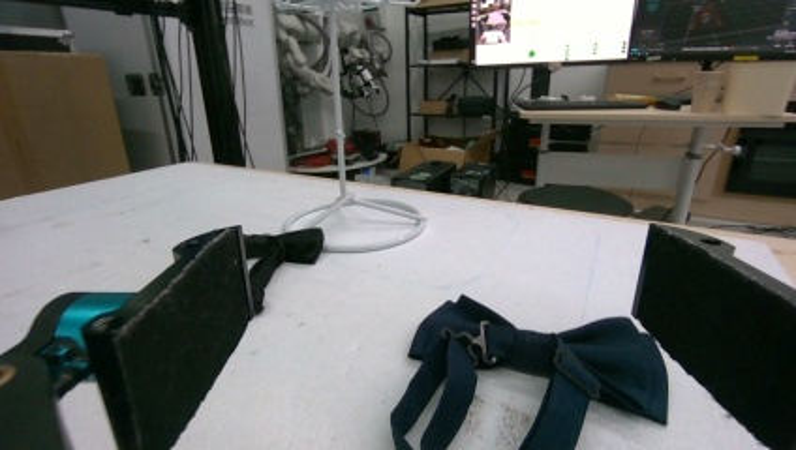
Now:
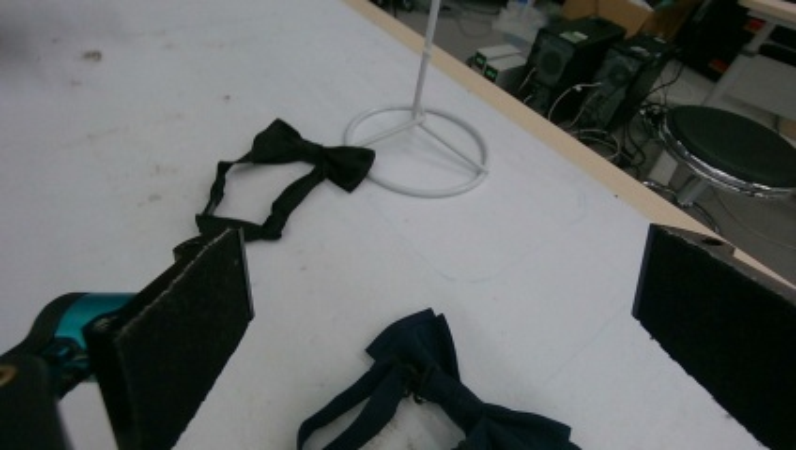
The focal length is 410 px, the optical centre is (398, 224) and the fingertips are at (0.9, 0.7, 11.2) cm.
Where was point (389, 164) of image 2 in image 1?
[338, 239]
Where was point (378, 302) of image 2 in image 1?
[394, 322]
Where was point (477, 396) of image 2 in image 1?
[540, 331]
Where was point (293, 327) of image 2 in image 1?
[321, 367]
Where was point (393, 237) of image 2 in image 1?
[375, 278]
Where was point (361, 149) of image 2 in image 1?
[308, 229]
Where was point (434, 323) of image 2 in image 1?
[461, 305]
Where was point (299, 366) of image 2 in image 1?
[348, 394]
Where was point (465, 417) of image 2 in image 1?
[542, 353]
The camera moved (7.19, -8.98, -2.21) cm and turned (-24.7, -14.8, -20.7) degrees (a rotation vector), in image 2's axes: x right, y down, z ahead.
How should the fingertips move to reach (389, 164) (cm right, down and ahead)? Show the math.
In image 1: (338, 239)
Lens distortion: small
Without the rotation = (338, 239) rotated by (24.7, 14.8, 20.7) degrees = (476, 52)
Shift in y = 52 - 164 = -112 px
Pixels from centre = 52 - 224 = -172 px
Depth = (focal length * move down - pixels from centre * move ahead) / shift = (410 * (-8.98) - (-172) * (-2.21)) / (-112) = (-3681.8 - 380.12) / (-112) = -4061.92 / (-112) = 36.3 cm
Right of the camera = (x - centre x) * depth / focal length = (389 - 398) * 36.3 / 410 = -0.8 cm
Down from the camera = (y - centre y) * depth / focal length = (164 - 224) * 36.3 / 410 = -5.3 cm
Offset = (right, down, depth) - fingertips = (-0.8, -5.3, 36.3) - (0.9, 0.7, 11.2) = (-1.7, -6.0, 25.1) cm
Between the fingers? no
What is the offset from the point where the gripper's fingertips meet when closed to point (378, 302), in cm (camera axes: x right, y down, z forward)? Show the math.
In image 1: (394, 322)
Lens distortion: small
Without the rotation = (394, 322) rotated by (24.7, 14.8, 20.7) degrees = (498, 157)
Shift in y = 157 - 302 = -145 px
Pixels from centre = 157 - 224 = -67 px
Depth = (focal length * move down - pixels from centre * move ahead) / shift = (410 * (-8.98) - (-67) * (-2.21)) / (-145) = (-3681.8 - 148.07) / (-145) = -3829.87 / (-145) = 26.4 cm
Right of the camera = (x - centre x) * depth / focal length = (378 - 398) * 26.4 / 410 = -1.3 cm
Down from the camera = (y - centre y) * depth / focal length = (302 - 224) * 26.4 / 410 = 5.0 cm
Offset = (right, down, depth) - fingertips = (-1.3, 5.0, 26.4) - (0.9, 0.7, 11.2) = (-2.2, 4.3, 15.2) cm
Between the fingers? no
